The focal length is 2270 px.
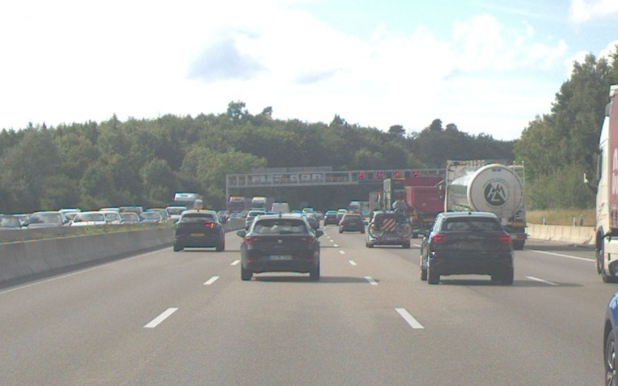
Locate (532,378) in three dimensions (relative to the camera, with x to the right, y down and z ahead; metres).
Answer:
(2.01, 1.65, 20.39)

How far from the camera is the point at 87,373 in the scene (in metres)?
21.0

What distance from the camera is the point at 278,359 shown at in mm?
23160

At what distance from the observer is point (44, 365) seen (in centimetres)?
2209

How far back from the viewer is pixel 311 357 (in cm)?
2356

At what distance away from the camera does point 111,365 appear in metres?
22.1

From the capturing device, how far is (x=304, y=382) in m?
20.0

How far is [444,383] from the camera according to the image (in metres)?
19.9

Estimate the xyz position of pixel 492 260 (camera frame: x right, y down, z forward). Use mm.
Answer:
(3670, 1354, 45382)

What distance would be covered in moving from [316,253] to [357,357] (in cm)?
2421

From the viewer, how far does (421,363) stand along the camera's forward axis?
22.4m

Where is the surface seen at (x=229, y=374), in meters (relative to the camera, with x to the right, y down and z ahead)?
(-0.75, 1.68, 21.21)

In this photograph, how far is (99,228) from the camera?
6799 cm
